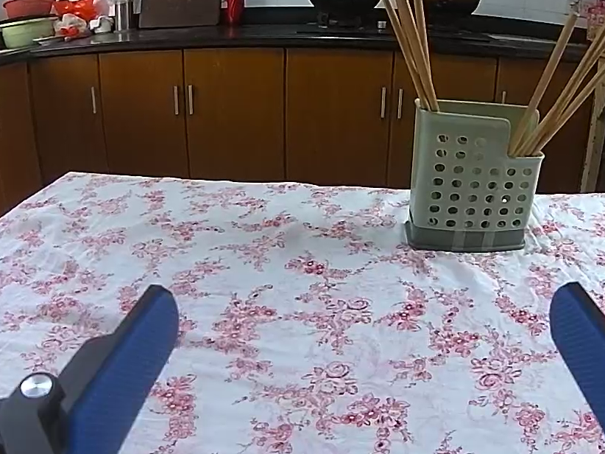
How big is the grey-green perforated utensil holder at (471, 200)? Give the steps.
Real size ≈ 15.4 cm
Edges: (468, 251), (482, 102)
Size in pixels = √((482 - 468)² + (251 - 102)²) = 150 px
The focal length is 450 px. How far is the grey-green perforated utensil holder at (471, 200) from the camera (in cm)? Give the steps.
Depth = focal length × real size / size in pixels = 450 × 15.4 / 150 = 46.2 cm
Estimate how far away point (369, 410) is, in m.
0.255
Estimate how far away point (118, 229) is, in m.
0.445
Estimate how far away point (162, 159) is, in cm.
163.2
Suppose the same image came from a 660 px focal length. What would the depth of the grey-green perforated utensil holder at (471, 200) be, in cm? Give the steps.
Depth = focal length × real size / size in pixels = 660 × 15.4 / 150 = 67.8 cm
